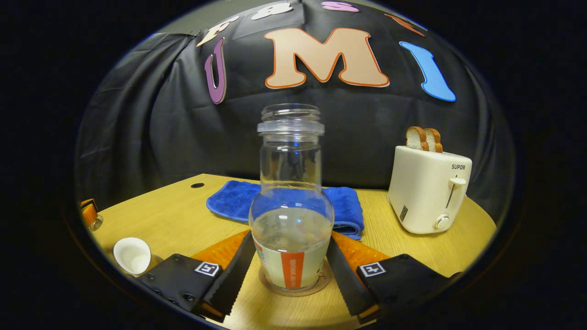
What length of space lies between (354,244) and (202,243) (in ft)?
0.749

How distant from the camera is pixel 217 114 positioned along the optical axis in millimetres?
467

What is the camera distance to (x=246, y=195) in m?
0.326

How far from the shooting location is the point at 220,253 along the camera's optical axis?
8.5 centimetres

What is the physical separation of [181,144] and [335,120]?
0.641 meters

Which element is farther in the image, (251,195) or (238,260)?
(251,195)

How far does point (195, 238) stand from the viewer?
0.188 metres

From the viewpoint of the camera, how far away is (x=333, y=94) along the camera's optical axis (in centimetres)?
33.1

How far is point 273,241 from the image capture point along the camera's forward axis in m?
0.082

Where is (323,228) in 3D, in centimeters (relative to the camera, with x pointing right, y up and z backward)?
(2.0, -4.4, -8.7)

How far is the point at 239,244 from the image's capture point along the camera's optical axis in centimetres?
10.3

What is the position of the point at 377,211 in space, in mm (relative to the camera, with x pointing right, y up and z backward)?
(190, -110, -282)

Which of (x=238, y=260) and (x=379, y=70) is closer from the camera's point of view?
(x=238, y=260)

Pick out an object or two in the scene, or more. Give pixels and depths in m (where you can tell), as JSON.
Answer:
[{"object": "blue towel", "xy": [234, 204], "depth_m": 0.290}, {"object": "clear glass water bottle", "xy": [291, 201]}, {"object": "round brown coaster", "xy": [321, 284]}]

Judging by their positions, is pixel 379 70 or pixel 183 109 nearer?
pixel 379 70

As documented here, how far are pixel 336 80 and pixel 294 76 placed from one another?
11.8cm

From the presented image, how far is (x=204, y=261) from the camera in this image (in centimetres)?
6.9
